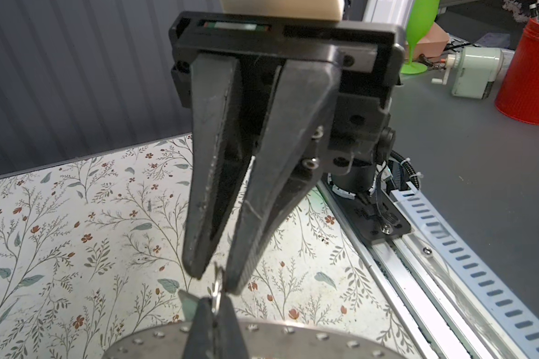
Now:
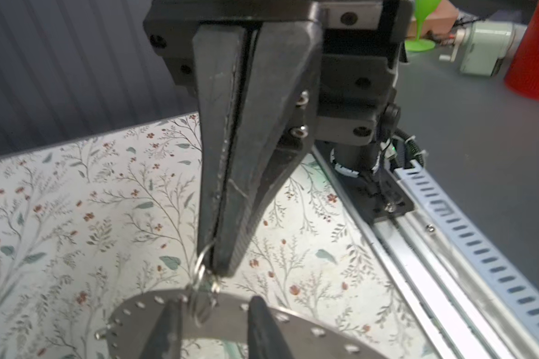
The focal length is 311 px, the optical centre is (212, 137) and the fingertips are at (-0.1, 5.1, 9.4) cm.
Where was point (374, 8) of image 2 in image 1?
[370, 53]
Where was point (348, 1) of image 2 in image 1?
[347, 45]
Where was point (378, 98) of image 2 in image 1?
[370, 134]
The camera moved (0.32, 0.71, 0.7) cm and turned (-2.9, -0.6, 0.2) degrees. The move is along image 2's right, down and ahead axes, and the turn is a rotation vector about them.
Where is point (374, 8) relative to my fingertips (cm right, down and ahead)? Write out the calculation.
Match in image 1: (370, 53)
Lens distortion: small
Corrected for the turn = (370, 53) rotated by (2.9, 0.6, -0.2) degrees = (376, 35)
Parallax in y = 35 - 8 = 27 px
Pixels from centre = 35 - 137 = -102 px
Depth = (focal length * move down - pixels from centre * move ahead) / parallax = (311 * 0.71 - (-102) * 0.7) / 27 = (220.81 - (-71.4)) / 27 = 292.21 / 27 = 10.8 cm
Right of the camera: about 5.6 cm
Down from the camera: about -4.2 cm
From the fingertips = (right, down, depth) - fingertips = (5.6, -4.2, 10.8) - (-0.1, 5.1, 9.4) = (5.7, -9.3, 1.4) cm
Would closing now pinch that exact spot? no
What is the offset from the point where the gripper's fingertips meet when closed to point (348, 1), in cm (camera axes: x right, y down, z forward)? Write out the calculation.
Match in image 1: (347, 45)
Lens distortion: small
Corrected for the turn = (347, 45) rotated by (2.9, 0.6, -0.2) degrees = (353, 27)
Parallax in y = 27 - 1 = 26 px
Pixels from centre = 27 - 137 = -110 px
Depth = (focal length * move down - pixels from centre * move ahead) / parallax = (311 * 0.71 - (-110) * 0.7) / 26 = (220.81 - (-77)) / 26 = 297.81 / 26 = 11.5 cm
Right of the camera: about 5.0 cm
Down from the camera: about -4.7 cm
From the fingertips = (right, down, depth) - fingertips = (5.0, -4.7, 11.5) - (-0.1, 5.1, 9.4) = (5.1, -9.8, 2.1) cm
Would closing now pinch that exact spot? no
